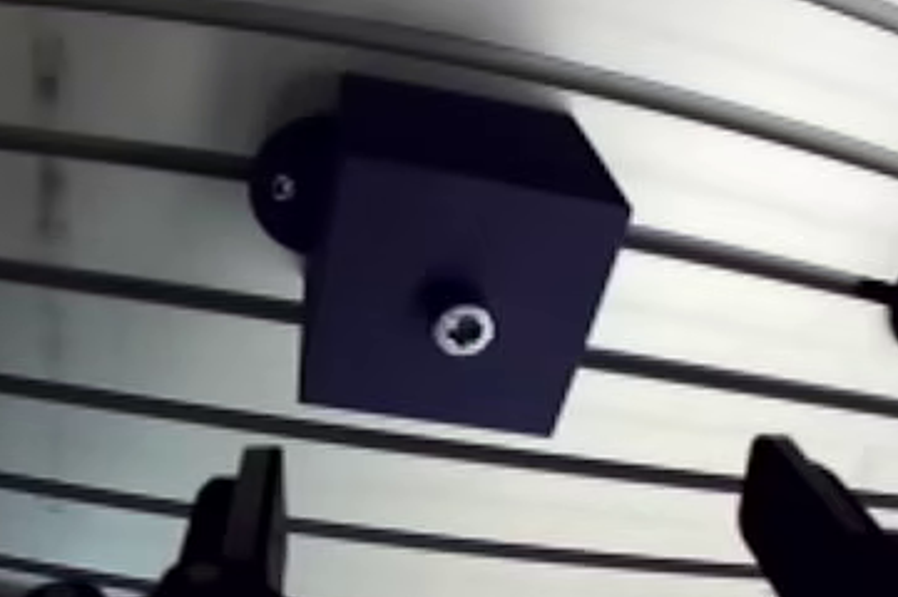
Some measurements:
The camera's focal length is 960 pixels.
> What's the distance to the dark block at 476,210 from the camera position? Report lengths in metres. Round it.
Somewhere near 0.23 metres.
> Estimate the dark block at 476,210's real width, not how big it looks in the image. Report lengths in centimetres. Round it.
Maybe 7 centimetres.
